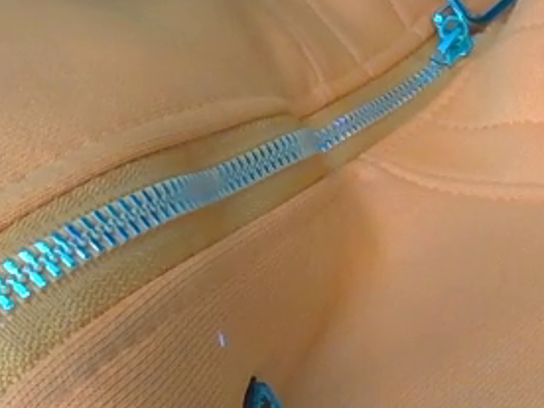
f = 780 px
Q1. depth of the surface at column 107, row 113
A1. ~133 millimetres

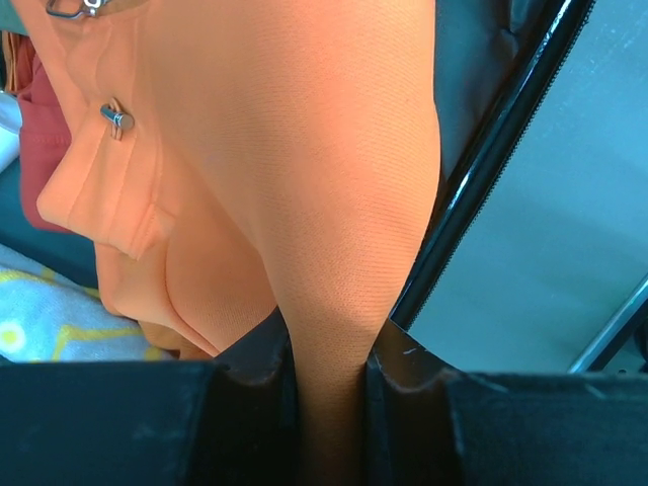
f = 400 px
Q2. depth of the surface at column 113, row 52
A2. ~200 millimetres

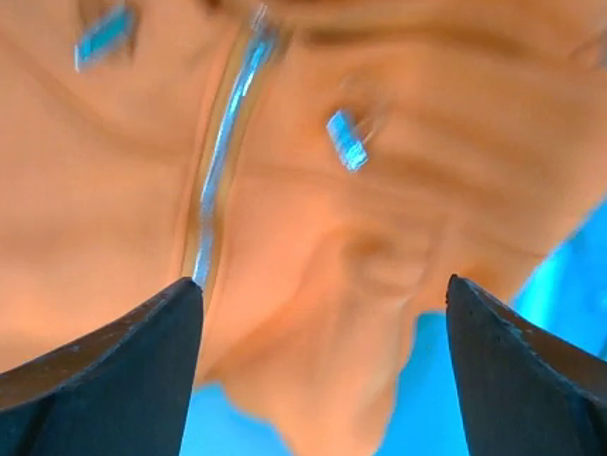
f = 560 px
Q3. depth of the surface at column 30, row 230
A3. ~223 millimetres

